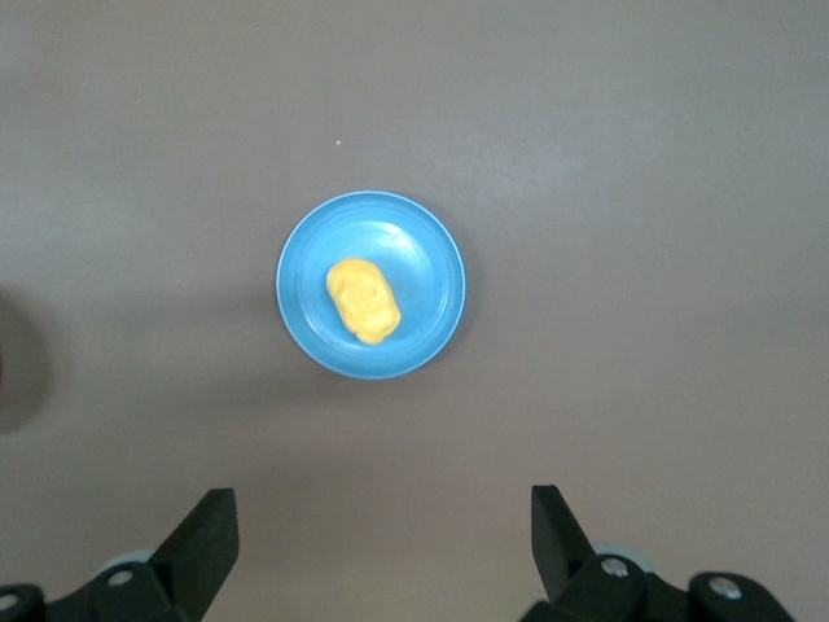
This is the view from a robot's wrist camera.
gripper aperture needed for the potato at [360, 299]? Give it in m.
0.059
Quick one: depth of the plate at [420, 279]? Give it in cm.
53.7
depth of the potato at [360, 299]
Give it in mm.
507
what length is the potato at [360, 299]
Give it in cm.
9.3
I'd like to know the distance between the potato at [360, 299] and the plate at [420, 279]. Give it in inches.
2.8
